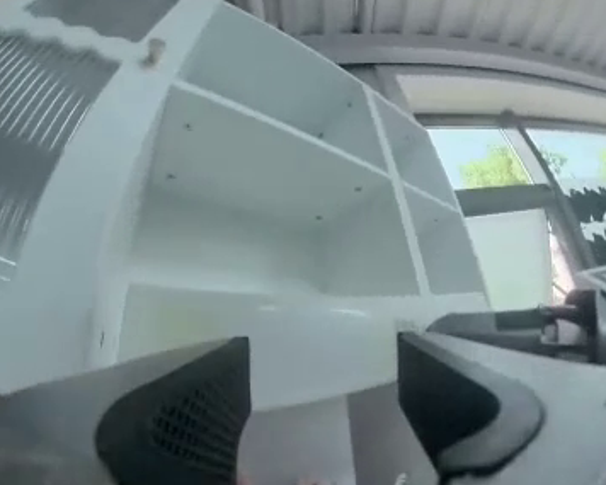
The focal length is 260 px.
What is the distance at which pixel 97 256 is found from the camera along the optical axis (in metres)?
0.15

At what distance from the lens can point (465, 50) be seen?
1092 mm

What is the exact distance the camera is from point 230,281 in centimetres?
45.7

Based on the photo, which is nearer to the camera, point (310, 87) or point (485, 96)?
point (310, 87)

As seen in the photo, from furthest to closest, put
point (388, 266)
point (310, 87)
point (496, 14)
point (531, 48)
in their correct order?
point (531, 48), point (496, 14), point (310, 87), point (388, 266)

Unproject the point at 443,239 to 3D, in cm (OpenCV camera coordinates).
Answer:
(36.4, -0.1, 61.9)

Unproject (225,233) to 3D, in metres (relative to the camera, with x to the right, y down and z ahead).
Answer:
(-0.147, -0.014, 0.479)

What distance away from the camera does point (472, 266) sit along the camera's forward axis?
543 mm

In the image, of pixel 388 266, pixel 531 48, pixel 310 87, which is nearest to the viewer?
pixel 388 266

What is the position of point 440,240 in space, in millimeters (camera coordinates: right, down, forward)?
(359, 3, 627)

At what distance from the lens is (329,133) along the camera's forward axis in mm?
651

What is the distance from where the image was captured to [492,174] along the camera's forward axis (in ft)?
4.27

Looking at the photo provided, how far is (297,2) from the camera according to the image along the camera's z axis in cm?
103.5

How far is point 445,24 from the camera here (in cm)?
110.6

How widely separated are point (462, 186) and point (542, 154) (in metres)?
0.77

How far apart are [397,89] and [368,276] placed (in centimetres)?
115.1

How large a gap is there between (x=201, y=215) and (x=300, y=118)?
39.1 centimetres

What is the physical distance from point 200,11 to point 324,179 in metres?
0.35

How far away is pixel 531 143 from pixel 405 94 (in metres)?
0.92

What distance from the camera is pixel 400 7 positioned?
3.451ft

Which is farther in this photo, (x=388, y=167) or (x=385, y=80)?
(x=385, y=80)

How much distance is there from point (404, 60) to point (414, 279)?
143.3 cm
